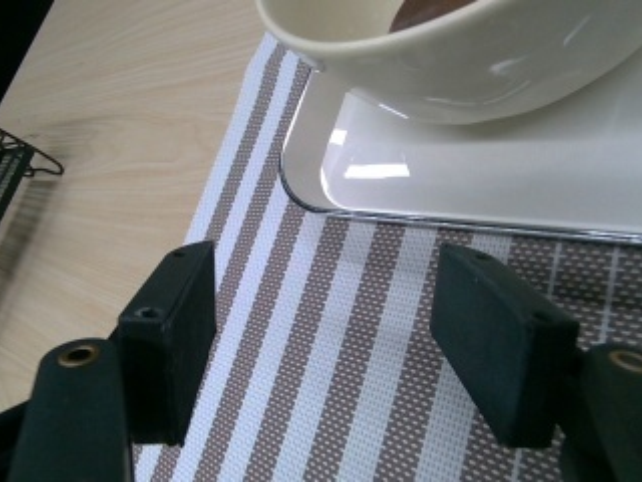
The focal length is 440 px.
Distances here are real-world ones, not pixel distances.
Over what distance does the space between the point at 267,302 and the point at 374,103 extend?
87 mm

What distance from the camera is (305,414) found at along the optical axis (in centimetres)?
14.8

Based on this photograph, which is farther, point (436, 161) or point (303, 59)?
point (436, 161)

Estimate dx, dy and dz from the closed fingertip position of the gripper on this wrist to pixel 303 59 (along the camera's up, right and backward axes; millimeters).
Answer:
(54, -3, -1)

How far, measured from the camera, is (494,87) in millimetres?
106

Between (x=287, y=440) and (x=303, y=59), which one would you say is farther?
(x=287, y=440)

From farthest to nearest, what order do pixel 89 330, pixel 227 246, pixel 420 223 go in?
pixel 89 330 → pixel 227 246 → pixel 420 223

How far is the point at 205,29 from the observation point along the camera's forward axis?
29.3 centimetres

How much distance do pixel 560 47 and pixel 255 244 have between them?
13.1 centimetres

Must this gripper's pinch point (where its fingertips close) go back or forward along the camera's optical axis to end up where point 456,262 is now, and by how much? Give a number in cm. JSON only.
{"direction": "back", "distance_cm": 2.1}

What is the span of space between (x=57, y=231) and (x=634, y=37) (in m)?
0.33

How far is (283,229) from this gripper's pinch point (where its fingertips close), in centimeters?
7.4

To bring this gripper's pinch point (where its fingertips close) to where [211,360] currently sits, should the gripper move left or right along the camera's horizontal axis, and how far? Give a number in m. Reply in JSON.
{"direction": "left", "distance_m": 0.045}

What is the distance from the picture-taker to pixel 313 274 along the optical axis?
0.550ft

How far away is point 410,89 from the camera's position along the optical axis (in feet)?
0.36

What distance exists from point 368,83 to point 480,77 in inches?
1.03

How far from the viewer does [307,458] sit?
0.14 m

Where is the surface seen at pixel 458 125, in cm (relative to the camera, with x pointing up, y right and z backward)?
(4.0, 4.7, -15.5)

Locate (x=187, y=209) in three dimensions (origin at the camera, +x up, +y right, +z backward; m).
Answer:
(0.017, -0.071, -0.227)

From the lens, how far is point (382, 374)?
139mm

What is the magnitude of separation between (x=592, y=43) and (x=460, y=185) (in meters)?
0.06

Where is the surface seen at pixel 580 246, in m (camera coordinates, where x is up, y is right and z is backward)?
(-0.001, 0.069, -0.123)

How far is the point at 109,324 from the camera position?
227mm

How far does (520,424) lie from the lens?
7.3 centimetres

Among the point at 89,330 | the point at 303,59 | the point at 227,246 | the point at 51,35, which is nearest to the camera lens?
the point at 303,59

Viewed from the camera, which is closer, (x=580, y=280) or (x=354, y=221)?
(x=580, y=280)

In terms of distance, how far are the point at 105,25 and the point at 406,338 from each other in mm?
446
